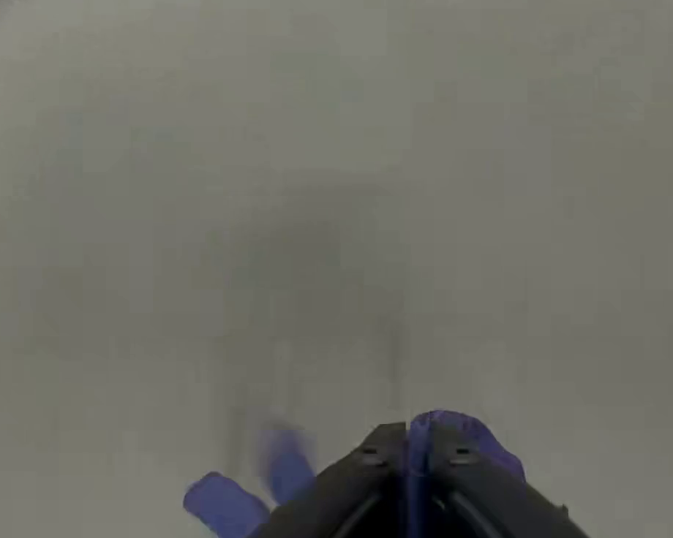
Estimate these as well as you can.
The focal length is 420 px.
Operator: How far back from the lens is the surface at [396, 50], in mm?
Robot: about 399 millimeters
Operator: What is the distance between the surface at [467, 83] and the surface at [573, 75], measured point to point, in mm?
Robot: about 146 millimeters
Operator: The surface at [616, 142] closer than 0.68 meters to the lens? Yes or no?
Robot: yes
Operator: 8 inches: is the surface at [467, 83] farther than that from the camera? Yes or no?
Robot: yes
